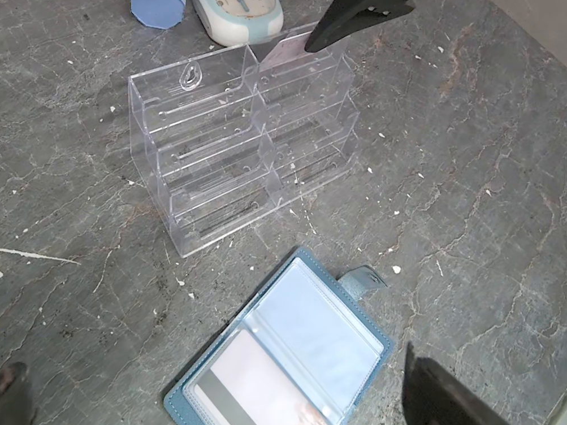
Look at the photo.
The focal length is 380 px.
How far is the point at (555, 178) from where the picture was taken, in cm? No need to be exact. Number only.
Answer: 50
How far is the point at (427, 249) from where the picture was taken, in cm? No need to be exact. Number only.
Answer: 40
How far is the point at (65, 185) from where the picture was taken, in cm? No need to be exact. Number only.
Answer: 30
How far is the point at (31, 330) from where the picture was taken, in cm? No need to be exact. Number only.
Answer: 25
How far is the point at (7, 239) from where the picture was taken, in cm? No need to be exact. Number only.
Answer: 27
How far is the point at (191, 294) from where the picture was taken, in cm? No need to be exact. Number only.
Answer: 30
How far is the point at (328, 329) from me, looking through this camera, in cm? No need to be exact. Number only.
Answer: 32
